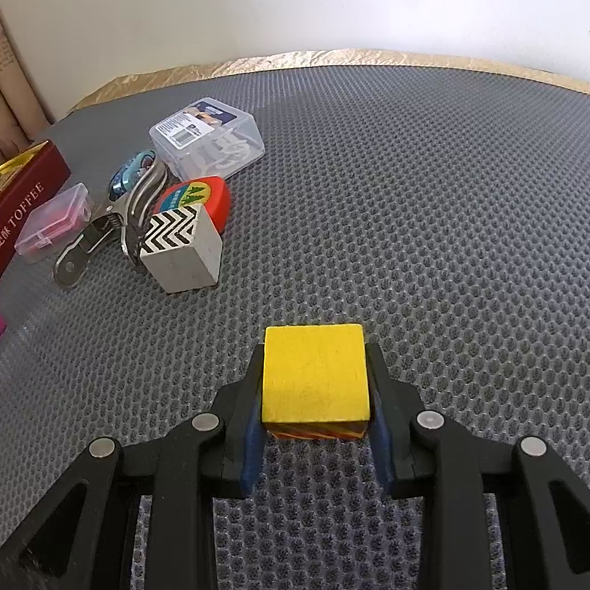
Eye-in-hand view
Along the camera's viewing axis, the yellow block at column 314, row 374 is 0.097 m out.
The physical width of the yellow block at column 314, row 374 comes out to 0.030 m.
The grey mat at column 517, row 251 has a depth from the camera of 0.152 m.
